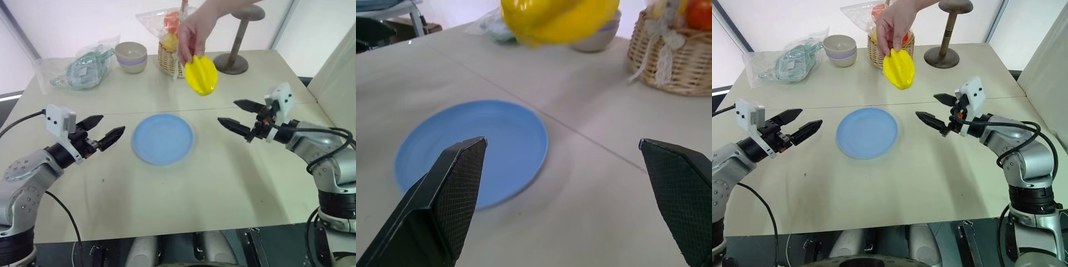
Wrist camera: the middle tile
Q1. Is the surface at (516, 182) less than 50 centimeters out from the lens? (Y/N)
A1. Y

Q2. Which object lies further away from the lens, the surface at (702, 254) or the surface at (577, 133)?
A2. surface at (577, 133)

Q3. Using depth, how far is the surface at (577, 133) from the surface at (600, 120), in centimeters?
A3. 4.8

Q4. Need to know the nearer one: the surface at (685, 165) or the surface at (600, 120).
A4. surface at (685, 165)

